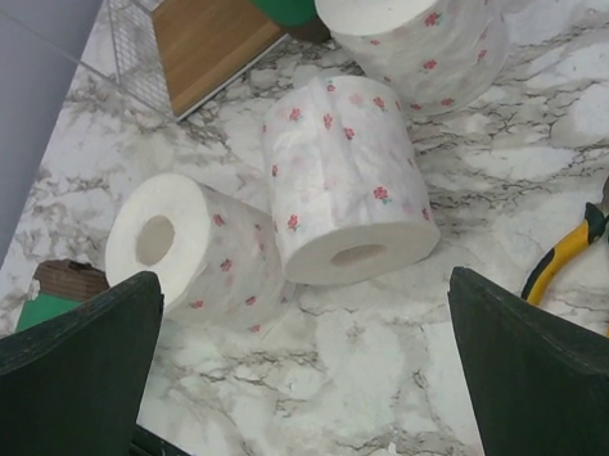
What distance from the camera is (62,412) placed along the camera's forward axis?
0.094 m

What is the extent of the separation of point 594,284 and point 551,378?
0.270m

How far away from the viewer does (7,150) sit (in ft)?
2.463

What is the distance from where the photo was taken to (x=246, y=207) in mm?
403

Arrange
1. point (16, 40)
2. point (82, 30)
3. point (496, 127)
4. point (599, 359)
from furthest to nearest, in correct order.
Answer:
1. point (82, 30)
2. point (16, 40)
3. point (496, 127)
4. point (599, 359)

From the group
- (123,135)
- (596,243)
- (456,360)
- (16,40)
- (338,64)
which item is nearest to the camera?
(596,243)

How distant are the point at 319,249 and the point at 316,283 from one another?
67 millimetres

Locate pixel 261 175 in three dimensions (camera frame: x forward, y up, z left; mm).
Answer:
(492, 51, 42)

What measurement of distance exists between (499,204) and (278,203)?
15.8cm

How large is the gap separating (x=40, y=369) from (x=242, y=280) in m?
0.291

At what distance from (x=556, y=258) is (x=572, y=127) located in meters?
0.099

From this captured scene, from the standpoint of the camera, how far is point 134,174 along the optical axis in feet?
1.987

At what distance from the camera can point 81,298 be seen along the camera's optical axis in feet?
1.457

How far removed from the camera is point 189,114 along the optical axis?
0.579 metres

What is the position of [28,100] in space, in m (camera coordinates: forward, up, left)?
(0.766, 0.192, 0.416)

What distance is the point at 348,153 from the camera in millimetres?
317

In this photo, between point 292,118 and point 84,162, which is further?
point 84,162

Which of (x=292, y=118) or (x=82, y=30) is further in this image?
(x=82, y=30)

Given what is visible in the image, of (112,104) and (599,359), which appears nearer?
(599,359)

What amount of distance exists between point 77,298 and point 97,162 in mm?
267

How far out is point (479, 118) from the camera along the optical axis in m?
0.383

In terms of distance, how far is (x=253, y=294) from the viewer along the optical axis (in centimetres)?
39.4

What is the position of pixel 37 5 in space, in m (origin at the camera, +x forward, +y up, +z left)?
(0.759, 0.335, 0.401)
